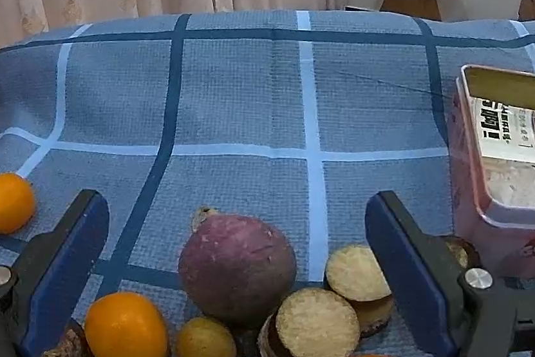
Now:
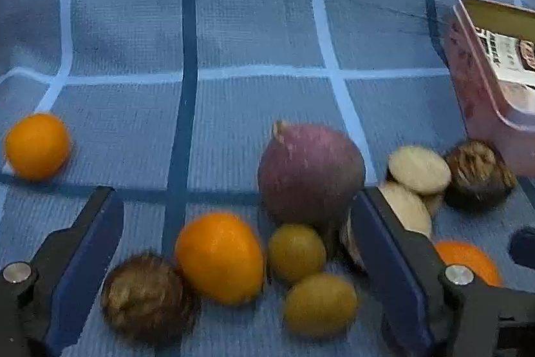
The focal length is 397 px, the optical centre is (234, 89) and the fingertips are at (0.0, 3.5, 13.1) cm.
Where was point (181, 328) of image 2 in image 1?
out of view
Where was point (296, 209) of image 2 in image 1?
[204, 302]
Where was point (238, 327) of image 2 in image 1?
out of view
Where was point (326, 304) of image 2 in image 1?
out of view
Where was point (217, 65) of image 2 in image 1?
[194, 140]
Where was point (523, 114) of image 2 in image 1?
[506, 211]
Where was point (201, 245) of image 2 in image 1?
[102, 319]
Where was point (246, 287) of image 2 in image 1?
out of view
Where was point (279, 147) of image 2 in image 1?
[193, 239]
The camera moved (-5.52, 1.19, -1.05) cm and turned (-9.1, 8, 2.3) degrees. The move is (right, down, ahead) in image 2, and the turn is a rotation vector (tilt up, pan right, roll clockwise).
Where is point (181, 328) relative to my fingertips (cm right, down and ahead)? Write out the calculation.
Match in image 1: out of view, so can't triangulate
Estimated depth: about 13.8 cm
Right of the camera: about -2.2 cm
Down from the camera: about 9.6 cm
From the fingertips = (right, down, depth) - fingertips = (-2.2, 9.6, 13.8) - (0.0, 3.5, 13.1) = (-2.2, 6.1, 0.7) cm
Between the fingers? no
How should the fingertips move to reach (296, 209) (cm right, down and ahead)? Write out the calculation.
Match in image 1: (204, 302)
Lens distortion: noticeable, but triangulation still works here
Without the rotation = (204, 302) rotated by (9.1, -8, -2.3) degrees = (158, 232)
Parallax in x = 158 - 296 = -138 px
Pixels from centre = 158 - 234 = -76 px
Depth = (focal length * move right - pixels from centre * move ahead) / parallax = (397 * (-5.52) - (-76) * (-1.05)) / (-138) = (-2191.44 - 79.8) / (-138) = -2271.24 / (-138) = 16.5 cm
Right of the camera: about 2.7 cm
Down from the camera: about 5.1 cm
From the fingertips = (right, down, depth) - fingertips = (2.7, 5.1, 16.5) - (0.0, 3.5, 13.1) = (2.7, 1.6, 3.4) cm
Between the fingers? no
